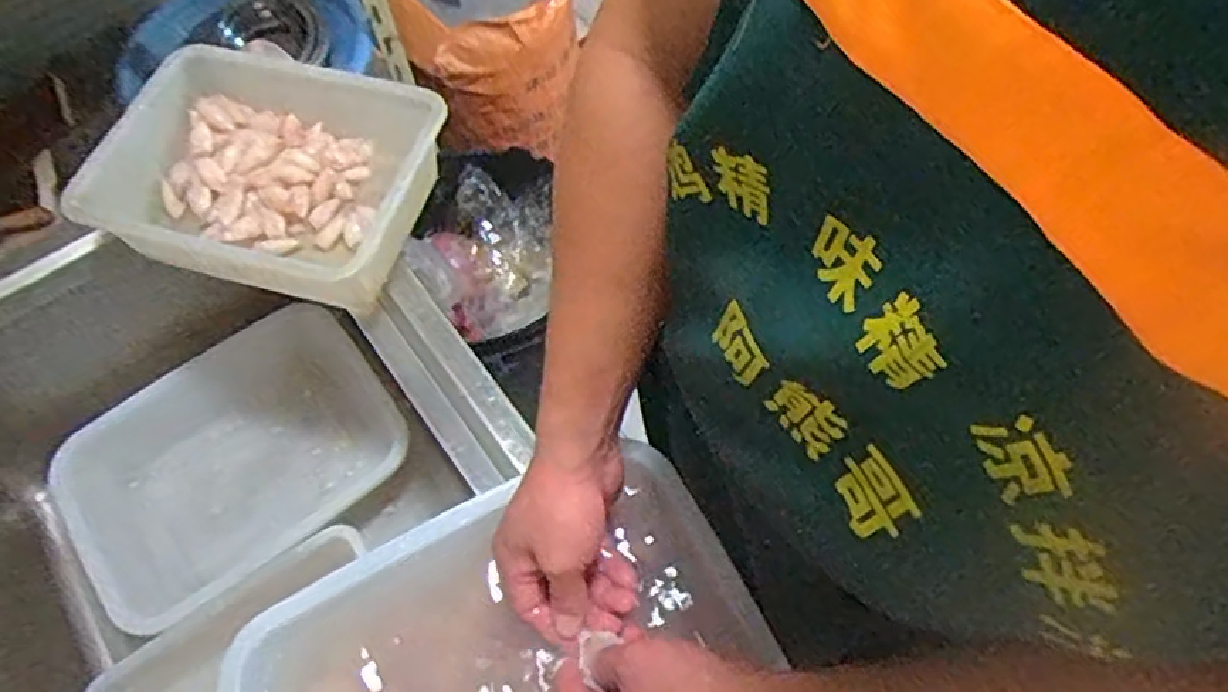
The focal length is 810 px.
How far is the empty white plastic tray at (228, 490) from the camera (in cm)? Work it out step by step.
Opposite edges: (78, 558), (371, 367)
Real span ≈ 38.0 cm
Apparent span = √((371 − 78)² + (558 − 367)²) = 350 px
Distance from the camera = focal length × real span / apparent span = 810 × 38.0 / 350 = 87.9 cm
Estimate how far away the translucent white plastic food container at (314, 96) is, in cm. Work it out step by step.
Opposite edges: (109, 129), (422, 210)
Real span ≈ 29.6 cm
Apparent span = √((422 − 109)² + (210 − 129)²) = 323 px
Distance from the camera = focal length × real span / apparent span = 810 × 29.6 / 323 = 74.2 cm
